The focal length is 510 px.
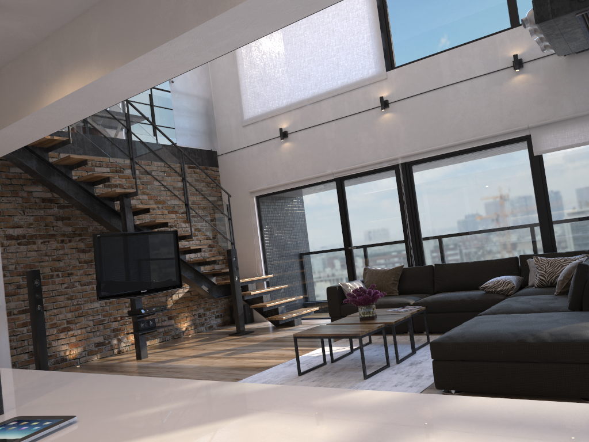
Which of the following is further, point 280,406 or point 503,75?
point 503,75

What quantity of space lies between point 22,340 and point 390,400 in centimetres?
590

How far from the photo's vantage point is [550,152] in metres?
5.83

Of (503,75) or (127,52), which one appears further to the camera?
(503,75)

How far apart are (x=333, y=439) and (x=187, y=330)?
23.7 ft

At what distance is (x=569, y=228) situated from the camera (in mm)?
5737

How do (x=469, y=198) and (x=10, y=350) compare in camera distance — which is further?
(x=469, y=198)

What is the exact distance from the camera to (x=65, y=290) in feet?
20.6

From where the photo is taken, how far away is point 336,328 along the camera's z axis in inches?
167

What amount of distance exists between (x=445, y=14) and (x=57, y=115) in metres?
4.94

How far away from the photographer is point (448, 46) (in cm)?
645

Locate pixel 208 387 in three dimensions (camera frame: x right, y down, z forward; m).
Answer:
(-0.22, 0.40, 1.28)

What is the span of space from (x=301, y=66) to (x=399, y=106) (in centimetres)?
177

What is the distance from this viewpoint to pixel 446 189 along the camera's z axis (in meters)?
6.55

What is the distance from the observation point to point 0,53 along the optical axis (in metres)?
3.58

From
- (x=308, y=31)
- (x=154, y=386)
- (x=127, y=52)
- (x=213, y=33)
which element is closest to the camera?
(x=154, y=386)

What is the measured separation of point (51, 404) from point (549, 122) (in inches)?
230

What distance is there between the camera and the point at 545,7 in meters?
3.72

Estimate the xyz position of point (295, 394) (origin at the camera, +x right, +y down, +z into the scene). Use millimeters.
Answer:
(2, 360, 1109)

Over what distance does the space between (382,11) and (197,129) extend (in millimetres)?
3411

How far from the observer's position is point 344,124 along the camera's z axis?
7286mm

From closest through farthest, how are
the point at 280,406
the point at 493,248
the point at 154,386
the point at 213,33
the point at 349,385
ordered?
the point at 280,406 < the point at 154,386 < the point at 213,33 < the point at 349,385 < the point at 493,248

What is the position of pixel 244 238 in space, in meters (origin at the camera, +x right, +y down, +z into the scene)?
(-0.84, 0.16, 8.48)
